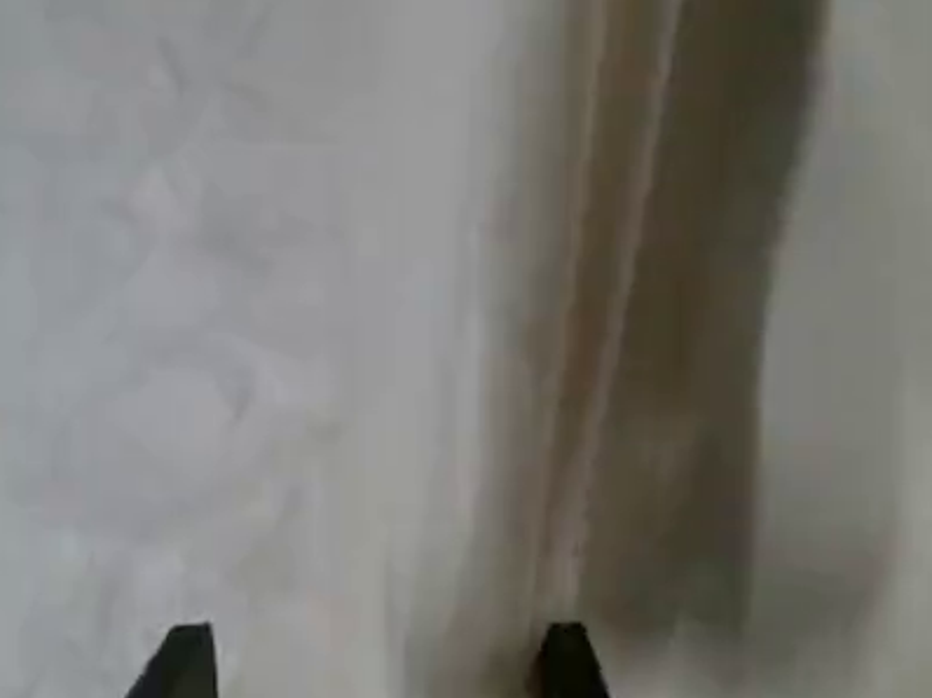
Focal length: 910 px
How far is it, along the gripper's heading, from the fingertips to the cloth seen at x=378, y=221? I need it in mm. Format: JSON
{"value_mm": 17}
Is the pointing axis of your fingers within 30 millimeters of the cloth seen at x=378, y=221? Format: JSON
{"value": false}
